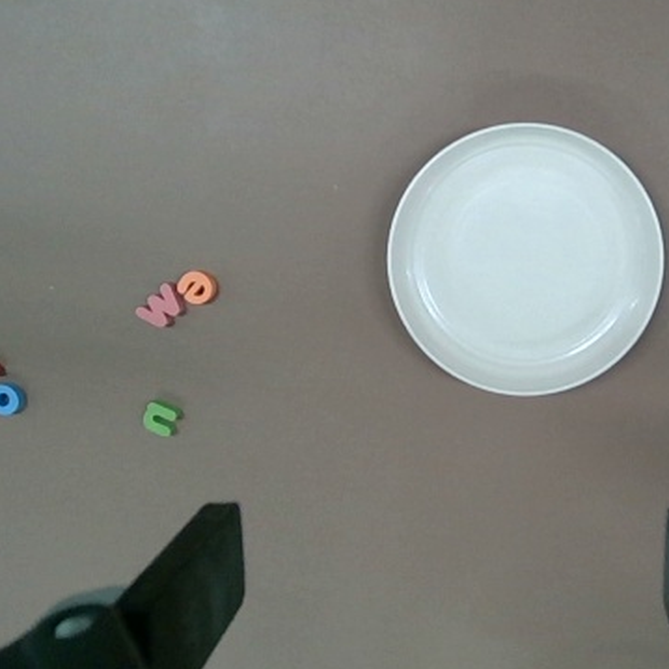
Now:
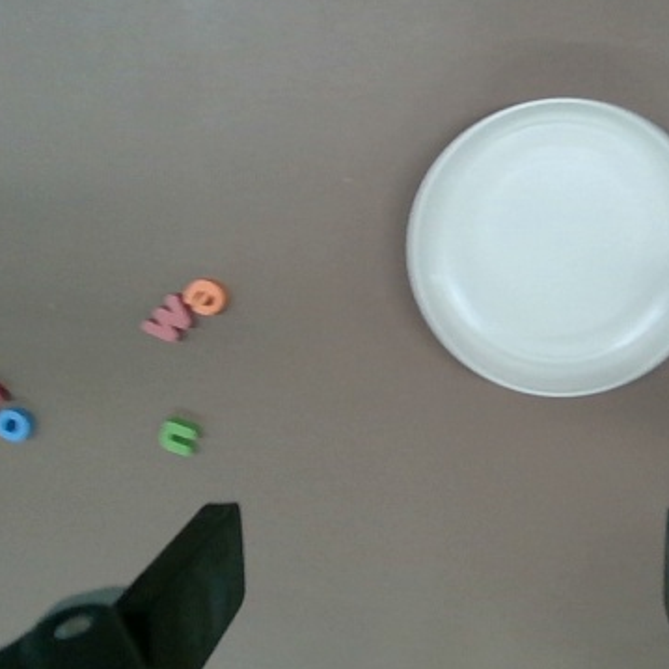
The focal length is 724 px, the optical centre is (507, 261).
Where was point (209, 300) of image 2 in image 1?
[200, 291]
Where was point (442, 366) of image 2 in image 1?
[412, 363]
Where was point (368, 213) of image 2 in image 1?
[352, 218]
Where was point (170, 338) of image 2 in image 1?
[161, 324]
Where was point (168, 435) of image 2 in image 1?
[152, 416]
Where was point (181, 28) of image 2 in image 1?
[194, 42]
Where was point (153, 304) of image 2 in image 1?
[148, 292]
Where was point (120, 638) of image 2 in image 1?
on the gripper
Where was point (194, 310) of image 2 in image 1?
[186, 299]
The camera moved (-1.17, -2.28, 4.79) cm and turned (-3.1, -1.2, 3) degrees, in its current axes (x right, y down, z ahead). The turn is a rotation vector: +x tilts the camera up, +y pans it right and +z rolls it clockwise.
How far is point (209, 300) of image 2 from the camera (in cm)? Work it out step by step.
In image 1: (200, 291)
Lens distortion: small
Corrected for the turn = (200, 291) rotated by (3.1, 1.2, -3) degrees = (219, 267)
Disparity in y = 267 - 300 = -33 px
Pixels from centre = 267 - 261 = 6 px
Depth = (focal length · move down - pixels from centre · move ahead) / disparity = (724 · (-2.28) - 6 · 4.79) / (-33) = (-1650.72 - 28.74) / (-33) = -1679.46 / (-33) = 50.9 cm
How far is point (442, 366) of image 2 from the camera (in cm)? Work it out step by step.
In image 1: (412, 363)
Lens distortion: small
Corrected for the turn = (412, 363) rotated by (3.1, 1.2, -3) degrees = (432, 328)
Disparity in y = 328 - 366 = -38 px
Pixels from centre = 328 - 261 = 67 px
Depth = (focal length · move down - pixels from centre · move ahead) / disparity = (724 · (-2.28) - 67 · 4.79) / (-38) = (-1650.72 - 320.93) / (-38) = -1971.65 / (-38) = 51.9 cm
